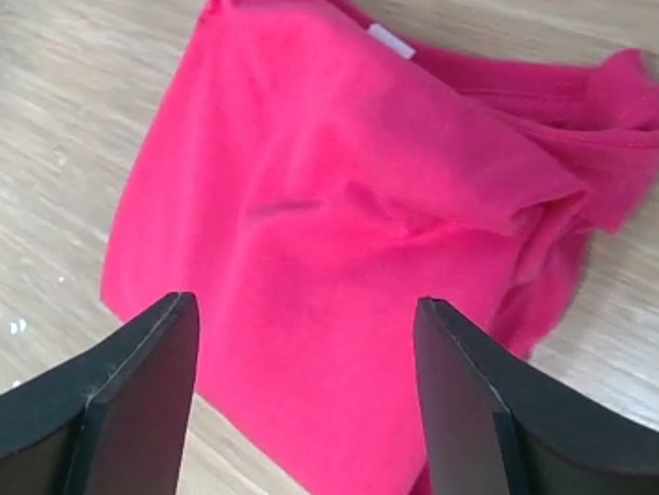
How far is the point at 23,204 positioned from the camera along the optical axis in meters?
0.46

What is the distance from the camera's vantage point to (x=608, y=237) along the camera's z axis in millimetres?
264

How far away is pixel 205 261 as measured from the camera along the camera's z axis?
0.33 meters

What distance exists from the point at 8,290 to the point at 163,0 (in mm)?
220

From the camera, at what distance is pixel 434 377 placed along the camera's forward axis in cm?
12.7

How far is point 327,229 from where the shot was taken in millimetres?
275

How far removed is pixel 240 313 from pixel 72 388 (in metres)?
0.20

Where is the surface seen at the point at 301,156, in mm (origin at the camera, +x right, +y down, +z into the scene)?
(-11, -36, 281)

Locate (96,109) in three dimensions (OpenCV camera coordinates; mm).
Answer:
(-136, -81, 417)

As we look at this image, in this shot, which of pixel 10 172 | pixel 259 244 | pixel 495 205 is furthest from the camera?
pixel 10 172

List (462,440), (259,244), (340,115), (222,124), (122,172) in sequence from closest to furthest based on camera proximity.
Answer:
1. (462,440)
2. (340,115)
3. (259,244)
4. (222,124)
5. (122,172)

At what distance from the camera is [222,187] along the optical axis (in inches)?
12.94

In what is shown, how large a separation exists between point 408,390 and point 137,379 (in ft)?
0.57

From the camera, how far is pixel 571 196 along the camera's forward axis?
224mm

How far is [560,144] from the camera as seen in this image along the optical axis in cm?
23.8

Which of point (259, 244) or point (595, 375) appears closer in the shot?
point (595, 375)

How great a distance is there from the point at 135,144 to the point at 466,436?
0.33 meters

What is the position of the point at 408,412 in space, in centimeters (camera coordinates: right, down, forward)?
(2.8, 5.9, 26.3)

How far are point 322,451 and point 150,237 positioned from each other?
13.4 cm

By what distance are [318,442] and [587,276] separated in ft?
0.40

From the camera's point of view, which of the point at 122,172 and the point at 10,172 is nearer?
the point at 122,172

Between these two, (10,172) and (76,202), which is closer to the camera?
(76,202)

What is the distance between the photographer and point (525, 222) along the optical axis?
22.6cm
